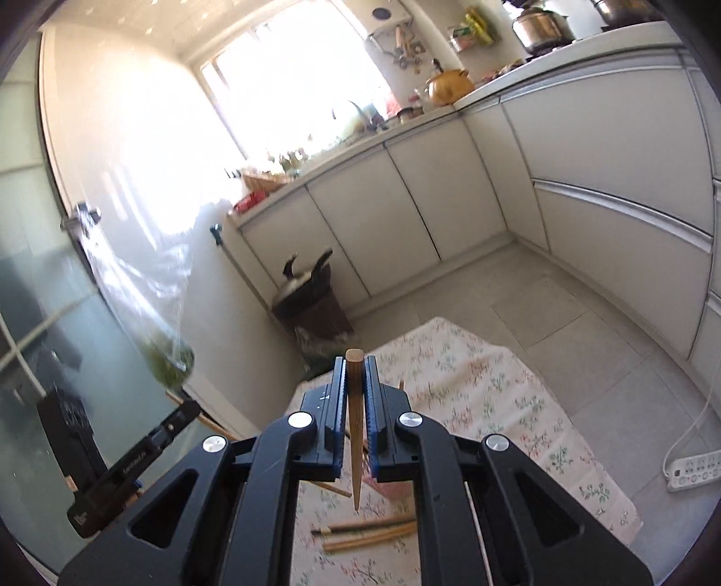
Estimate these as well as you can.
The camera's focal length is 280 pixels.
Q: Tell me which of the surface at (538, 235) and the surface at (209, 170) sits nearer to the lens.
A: surface at (538, 235)
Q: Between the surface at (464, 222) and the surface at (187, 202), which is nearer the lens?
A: surface at (187, 202)
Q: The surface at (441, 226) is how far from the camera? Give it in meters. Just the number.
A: 1.28
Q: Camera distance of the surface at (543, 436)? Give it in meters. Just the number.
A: 0.31
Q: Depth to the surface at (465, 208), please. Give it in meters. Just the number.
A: 1.23
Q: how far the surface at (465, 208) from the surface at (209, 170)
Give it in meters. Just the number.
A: 1.33
